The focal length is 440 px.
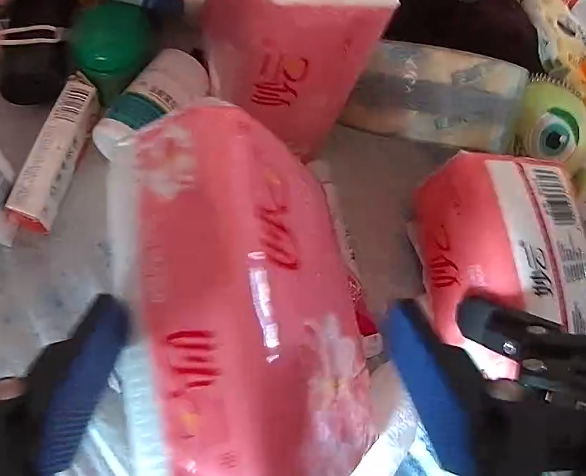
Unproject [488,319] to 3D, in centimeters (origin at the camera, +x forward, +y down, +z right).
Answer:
(14.2, 3.0, 6.9)

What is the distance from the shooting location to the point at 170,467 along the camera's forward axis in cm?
9.2

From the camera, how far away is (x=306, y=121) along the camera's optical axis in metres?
0.168

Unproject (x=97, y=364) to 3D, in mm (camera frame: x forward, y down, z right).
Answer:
(90, 30, -44)

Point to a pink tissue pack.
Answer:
[247,312]

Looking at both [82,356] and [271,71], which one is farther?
[271,71]

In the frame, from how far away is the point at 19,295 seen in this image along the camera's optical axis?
16.5cm

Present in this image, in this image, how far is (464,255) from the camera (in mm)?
168

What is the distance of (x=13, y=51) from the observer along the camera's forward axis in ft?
0.543

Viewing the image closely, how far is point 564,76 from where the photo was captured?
208 mm

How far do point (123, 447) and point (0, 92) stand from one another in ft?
0.585

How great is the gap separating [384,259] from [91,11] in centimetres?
18.5

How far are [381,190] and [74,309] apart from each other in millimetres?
156

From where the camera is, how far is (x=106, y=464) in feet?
0.497

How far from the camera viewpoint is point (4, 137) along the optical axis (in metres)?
0.184

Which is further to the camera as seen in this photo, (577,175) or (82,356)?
(577,175)

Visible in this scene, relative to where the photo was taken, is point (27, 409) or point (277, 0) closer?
point (27, 409)

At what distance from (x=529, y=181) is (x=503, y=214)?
2.5 centimetres
